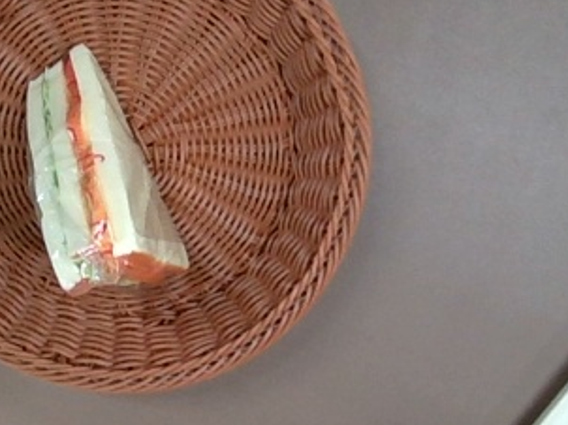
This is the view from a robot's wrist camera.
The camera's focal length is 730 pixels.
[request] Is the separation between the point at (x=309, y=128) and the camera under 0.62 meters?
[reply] Yep.
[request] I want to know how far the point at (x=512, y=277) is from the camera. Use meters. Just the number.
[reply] 0.506
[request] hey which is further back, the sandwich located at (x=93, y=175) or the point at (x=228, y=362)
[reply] point at (x=228, y=362)
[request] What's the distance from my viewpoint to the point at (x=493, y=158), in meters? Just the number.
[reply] 0.491
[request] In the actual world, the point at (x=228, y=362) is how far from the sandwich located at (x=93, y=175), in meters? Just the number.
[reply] 0.144
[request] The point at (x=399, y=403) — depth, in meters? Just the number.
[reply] 0.516
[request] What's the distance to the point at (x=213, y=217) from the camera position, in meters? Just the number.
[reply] 0.463
